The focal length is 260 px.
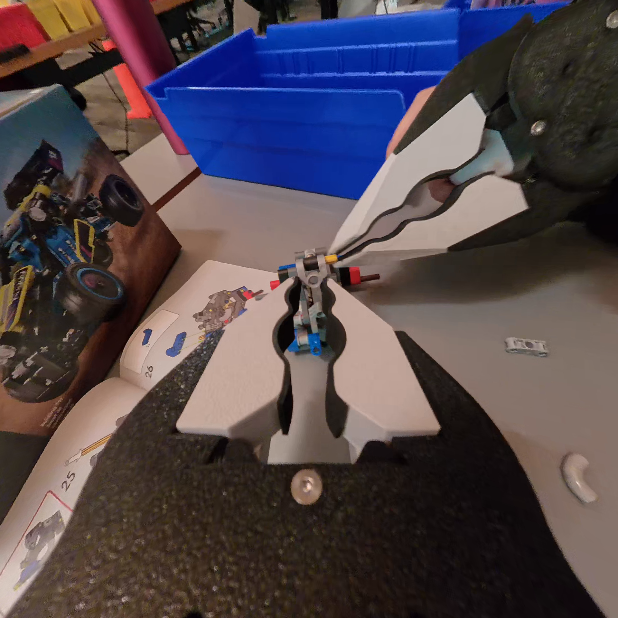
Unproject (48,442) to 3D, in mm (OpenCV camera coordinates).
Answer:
(-170, 87, 170)

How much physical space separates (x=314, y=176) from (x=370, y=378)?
26.5 centimetres

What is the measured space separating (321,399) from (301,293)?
75 mm

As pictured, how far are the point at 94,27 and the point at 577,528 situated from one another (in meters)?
1.943

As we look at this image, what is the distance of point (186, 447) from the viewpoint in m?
0.060

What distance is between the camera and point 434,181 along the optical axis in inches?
7.14

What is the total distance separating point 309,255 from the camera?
0.151m

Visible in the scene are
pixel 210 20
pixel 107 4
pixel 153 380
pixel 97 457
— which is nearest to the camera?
pixel 97 457

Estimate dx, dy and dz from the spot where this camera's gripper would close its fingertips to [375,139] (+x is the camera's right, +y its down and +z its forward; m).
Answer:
(0.057, -0.130, 0.069)

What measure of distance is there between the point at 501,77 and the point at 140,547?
200 millimetres

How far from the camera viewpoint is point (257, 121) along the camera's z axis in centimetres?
25.5

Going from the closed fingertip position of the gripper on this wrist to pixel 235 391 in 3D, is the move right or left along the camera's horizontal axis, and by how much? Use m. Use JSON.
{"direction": "left", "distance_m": 0.021}

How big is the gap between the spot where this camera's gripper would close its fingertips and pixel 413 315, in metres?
0.095

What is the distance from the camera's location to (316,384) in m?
0.181

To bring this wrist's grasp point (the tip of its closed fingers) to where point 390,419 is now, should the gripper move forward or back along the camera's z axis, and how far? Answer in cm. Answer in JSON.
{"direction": "back", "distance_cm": 8.6}

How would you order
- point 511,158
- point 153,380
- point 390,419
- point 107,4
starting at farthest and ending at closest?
point 107,4 > point 153,380 > point 511,158 > point 390,419

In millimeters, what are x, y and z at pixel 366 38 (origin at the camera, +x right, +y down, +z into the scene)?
(72, -336, 322)

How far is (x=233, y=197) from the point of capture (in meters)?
0.326

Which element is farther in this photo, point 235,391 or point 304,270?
point 304,270

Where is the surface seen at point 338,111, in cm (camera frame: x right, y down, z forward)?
(2.5, -16.3, 21.4)

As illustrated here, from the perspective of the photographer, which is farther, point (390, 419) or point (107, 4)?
point (107, 4)

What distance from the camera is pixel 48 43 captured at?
1016mm

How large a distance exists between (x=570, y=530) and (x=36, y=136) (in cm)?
35.7

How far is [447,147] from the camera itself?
0.129 metres

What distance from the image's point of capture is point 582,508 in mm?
128

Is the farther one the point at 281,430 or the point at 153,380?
the point at 153,380
